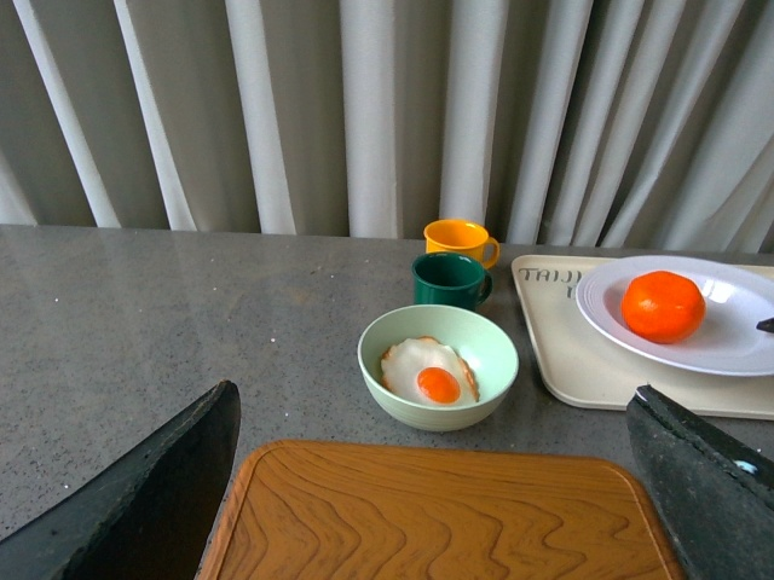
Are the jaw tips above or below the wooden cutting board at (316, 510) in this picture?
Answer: above
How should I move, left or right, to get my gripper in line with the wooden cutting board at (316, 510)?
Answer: left
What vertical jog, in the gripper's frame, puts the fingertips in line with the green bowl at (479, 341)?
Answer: down: 0.186 m
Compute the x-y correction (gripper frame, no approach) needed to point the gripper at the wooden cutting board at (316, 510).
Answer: left: 0.056 m and down: 0.216 m
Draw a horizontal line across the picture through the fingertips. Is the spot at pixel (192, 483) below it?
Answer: yes
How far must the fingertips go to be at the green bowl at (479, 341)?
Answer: 0.348 m
